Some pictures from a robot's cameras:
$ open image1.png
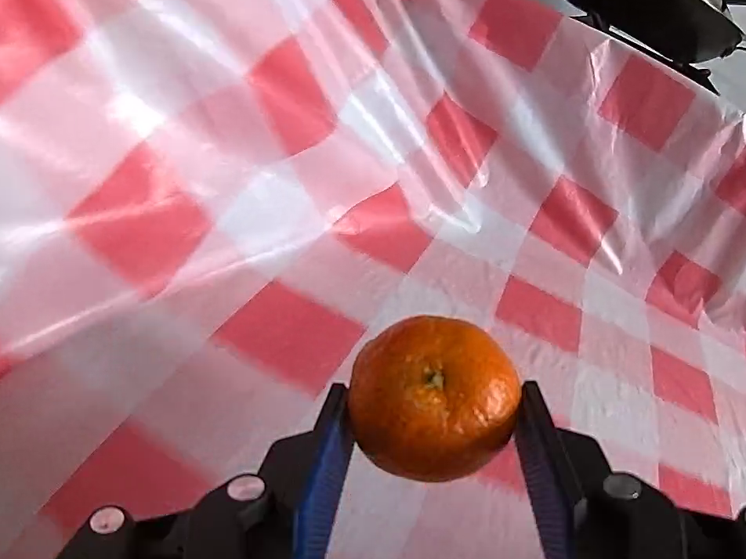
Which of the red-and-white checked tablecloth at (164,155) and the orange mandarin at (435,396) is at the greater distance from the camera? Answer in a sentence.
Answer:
Measured from the camera, the farther of the red-and-white checked tablecloth at (164,155) and the orange mandarin at (435,396) is the red-and-white checked tablecloth.
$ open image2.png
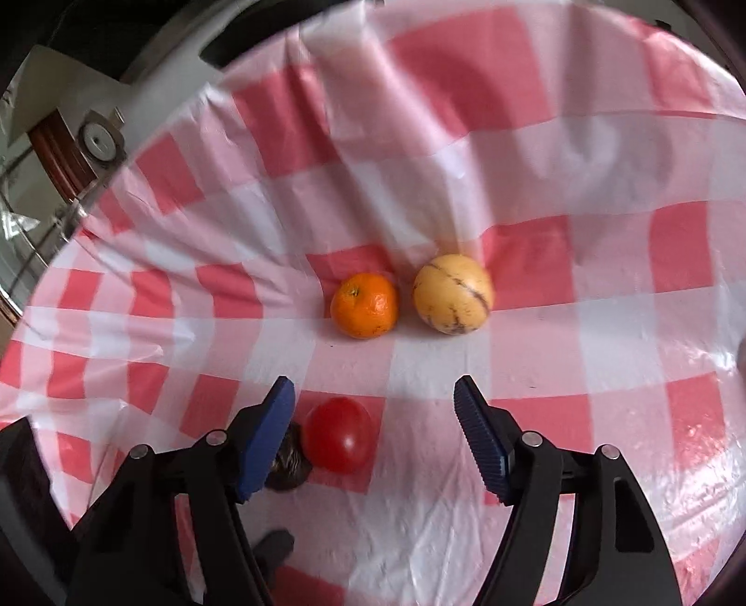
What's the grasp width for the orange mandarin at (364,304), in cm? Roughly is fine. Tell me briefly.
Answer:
The orange mandarin at (364,304) is roughly 4 cm across.
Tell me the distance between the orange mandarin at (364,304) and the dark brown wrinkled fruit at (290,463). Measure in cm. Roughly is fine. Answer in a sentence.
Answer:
Going straight from the orange mandarin at (364,304) to the dark brown wrinkled fruit at (290,463) covers 10 cm.
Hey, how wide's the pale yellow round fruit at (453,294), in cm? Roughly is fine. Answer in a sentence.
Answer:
For the pale yellow round fruit at (453,294), the width is 4 cm.
